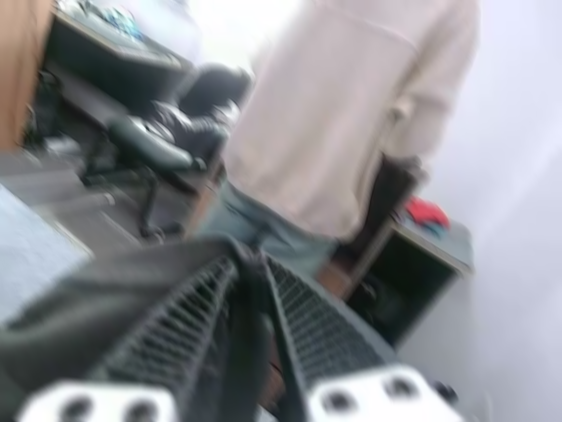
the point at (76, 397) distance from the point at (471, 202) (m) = 1.9
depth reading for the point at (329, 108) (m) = 0.8
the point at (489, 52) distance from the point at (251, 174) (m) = 1.3
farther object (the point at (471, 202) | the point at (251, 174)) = point at (471, 202)
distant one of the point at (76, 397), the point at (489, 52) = point at (489, 52)
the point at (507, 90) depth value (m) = 1.6
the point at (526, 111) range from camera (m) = 1.6
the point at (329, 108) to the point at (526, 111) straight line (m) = 1.2
